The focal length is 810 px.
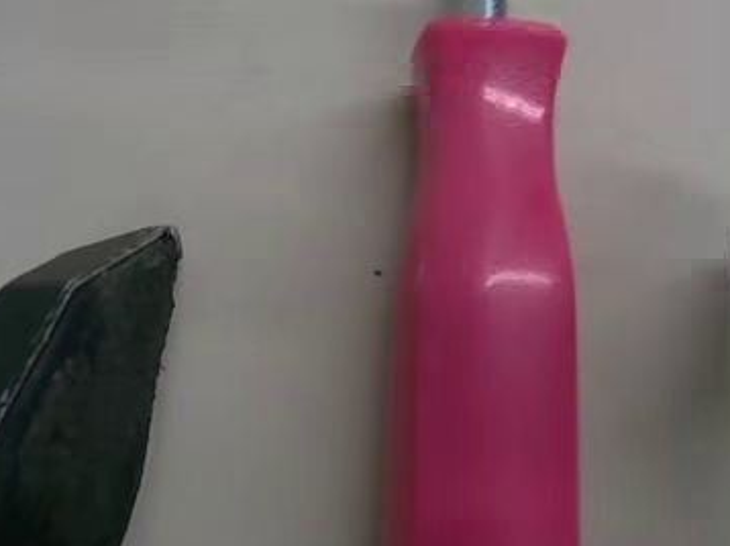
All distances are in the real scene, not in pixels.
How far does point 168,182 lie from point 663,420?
68 mm

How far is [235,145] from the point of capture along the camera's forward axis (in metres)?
0.10

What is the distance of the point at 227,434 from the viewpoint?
9.5 cm

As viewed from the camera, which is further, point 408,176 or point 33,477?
point 408,176

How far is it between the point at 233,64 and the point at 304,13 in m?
0.01

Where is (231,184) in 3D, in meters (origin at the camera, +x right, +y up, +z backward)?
(-0.016, 0.011, -0.101)

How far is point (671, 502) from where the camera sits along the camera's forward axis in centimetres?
9.3

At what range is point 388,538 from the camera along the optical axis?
0.277 feet

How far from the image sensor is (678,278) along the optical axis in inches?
3.92

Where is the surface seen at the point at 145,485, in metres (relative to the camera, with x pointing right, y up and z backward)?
(-0.024, -0.024, -0.094)

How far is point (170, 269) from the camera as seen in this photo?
0.315ft

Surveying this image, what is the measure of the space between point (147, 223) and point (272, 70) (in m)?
0.03

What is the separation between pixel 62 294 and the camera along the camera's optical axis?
0.07 m

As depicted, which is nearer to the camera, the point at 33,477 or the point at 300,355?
the point at 33,477

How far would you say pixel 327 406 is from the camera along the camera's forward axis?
3.80 inches

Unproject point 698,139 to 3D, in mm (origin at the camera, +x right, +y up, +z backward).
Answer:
(44, 18, -102)

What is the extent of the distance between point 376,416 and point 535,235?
0.03 meters

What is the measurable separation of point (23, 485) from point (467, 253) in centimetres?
4.6

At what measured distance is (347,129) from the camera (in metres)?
0.10

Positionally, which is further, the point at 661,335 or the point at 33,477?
the point at 661,335
